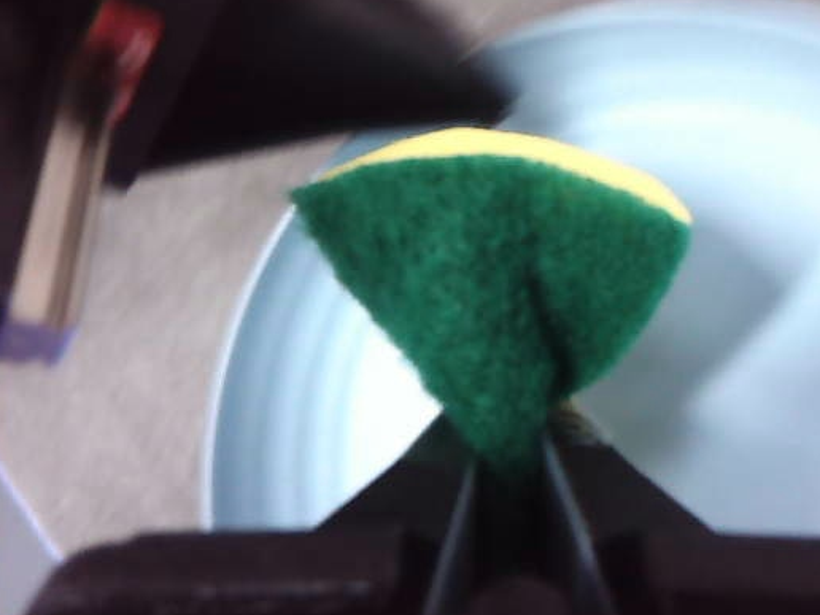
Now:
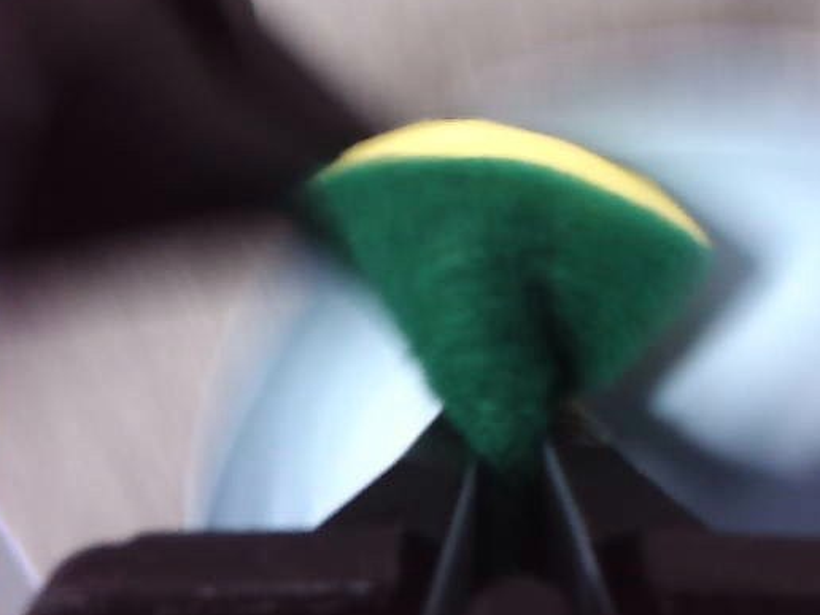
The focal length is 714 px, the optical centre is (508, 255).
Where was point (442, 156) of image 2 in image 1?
moved
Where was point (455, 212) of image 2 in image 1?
moved
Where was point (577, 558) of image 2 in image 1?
on the gripper
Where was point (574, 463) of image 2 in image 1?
on the gripper
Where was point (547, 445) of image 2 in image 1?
on the gripper
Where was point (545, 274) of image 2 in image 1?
moved
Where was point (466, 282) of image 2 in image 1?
moved
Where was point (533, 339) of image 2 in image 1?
moved
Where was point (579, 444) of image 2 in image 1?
on the gripper
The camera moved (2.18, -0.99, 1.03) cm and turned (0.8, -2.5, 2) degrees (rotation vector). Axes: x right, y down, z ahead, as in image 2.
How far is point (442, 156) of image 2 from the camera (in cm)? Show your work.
Match in image 1: it moved, so can't triangulate
Estimated depth ≈ 15.4 cm
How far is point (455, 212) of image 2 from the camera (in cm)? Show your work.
Match in image 1: it moved, so can't triangulate
Estimated depth ≈ 13.6 cm
